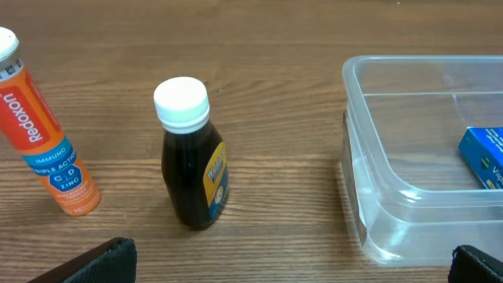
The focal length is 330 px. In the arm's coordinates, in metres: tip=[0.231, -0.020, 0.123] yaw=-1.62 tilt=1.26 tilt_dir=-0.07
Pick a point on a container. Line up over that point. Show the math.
Container: pixel (420, 202)
Going straight down, the gripper lands: below the image
Gap right in the image: about 0.069 m
Gap up in the image: about 0.051 m
Image right, in the arm's axes = (cos(yaw), sin(yaw)) = (cos(-1.62), sin(-1.62)) = (-0.049, -0.999)
Image up, in the arm's axes = (-sin(yaw), cos(yaw)) = (0.999, -0.049)
Move = gap right * image right + gap up * image up = 0.069 * (-0.049, -0.999) + 0.051 * (0.999, -0.049) = (0.048, -0.071) m
New position = tip + move = (0.231, -0.020) + (0.048, -0.071) = (0.279, -0.091) m
Length of the move = sqrt(0.048^2 + (-0.071)^2) = 0.086 m
Lined up already (within 0.02 m)? 0.086 >= 0.02, so no
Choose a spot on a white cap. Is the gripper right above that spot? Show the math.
White cap: pixel (182, 102)
Going straight down, the gripper lands: below the image
Gap right in the image: about -0.058 m
Gap up in the image: about 0.098 m
Image right, in the arm's axes = (cos(yaw), sin(yaw)) = (cos(-1.62), sin(-1.62)) = (-0.049, -0.999)
Image up, in the arm's axes = (-sin(yaw), cos(yaw)) = (0.999, -0.049)
Move = gap right * image right + gap up * image up = -0.058 * (-0.049, -0.999) + 0.098 * (0.999, -0.049) = (0.101, 0.053) m
New position = tip + move = (0.231, -0.020) + (0.101, 0.053) = (0.332, 0.033) m
Length of the move = sqrt(0.101^2 + 0.053^2) = 0.114 m
Lined up (within 0.02 m)? 0.114 >= 0.02, so no
